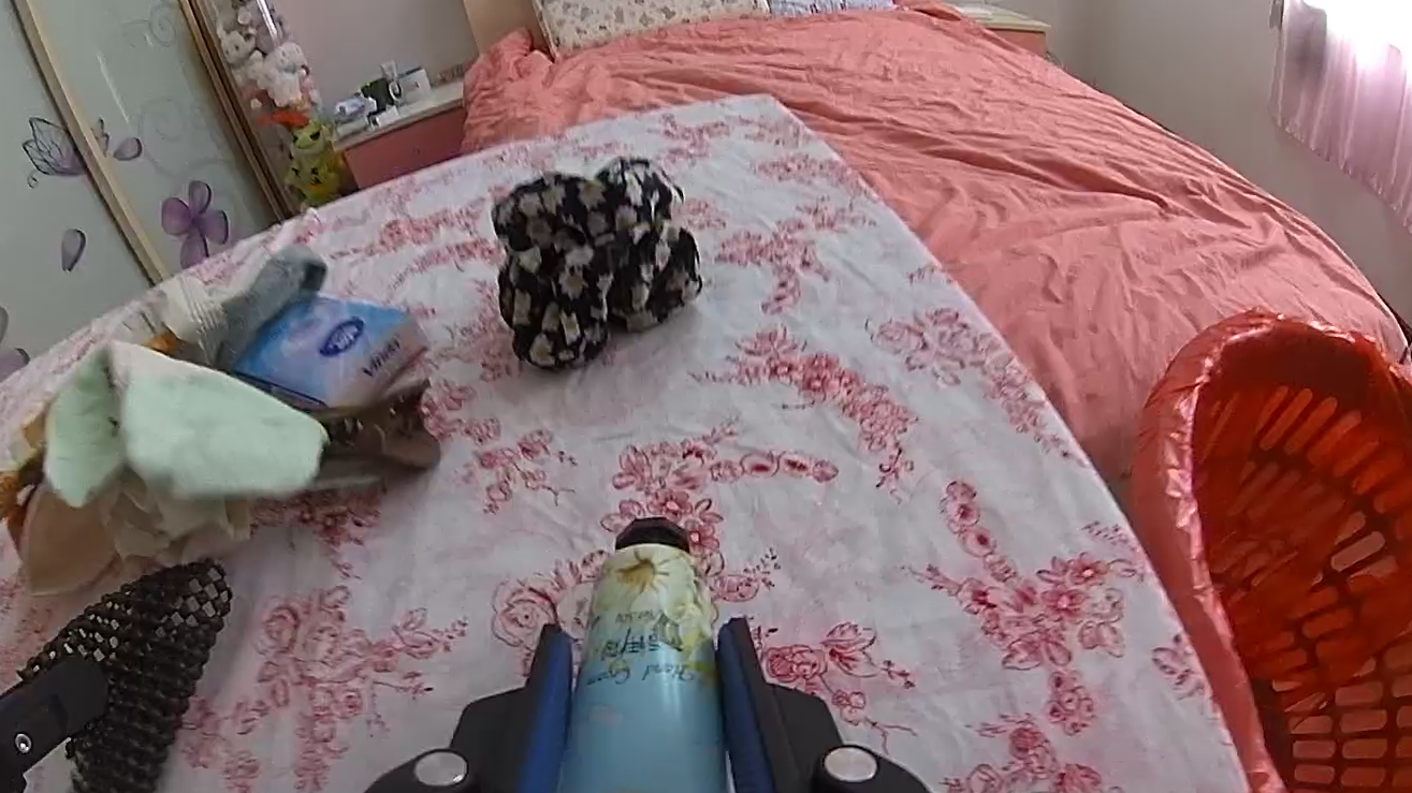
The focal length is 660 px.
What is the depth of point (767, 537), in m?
0.164
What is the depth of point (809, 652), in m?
0.142
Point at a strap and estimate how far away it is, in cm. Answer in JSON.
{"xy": [136, 709], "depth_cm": 14.0}
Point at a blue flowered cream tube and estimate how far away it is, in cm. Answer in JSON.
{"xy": [641, 752], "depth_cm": 9.4}
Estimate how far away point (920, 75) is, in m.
1.142
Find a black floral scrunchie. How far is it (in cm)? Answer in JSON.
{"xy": [598, 280], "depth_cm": 19.8}
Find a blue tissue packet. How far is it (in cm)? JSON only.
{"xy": [340, 350], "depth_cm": 22.5}
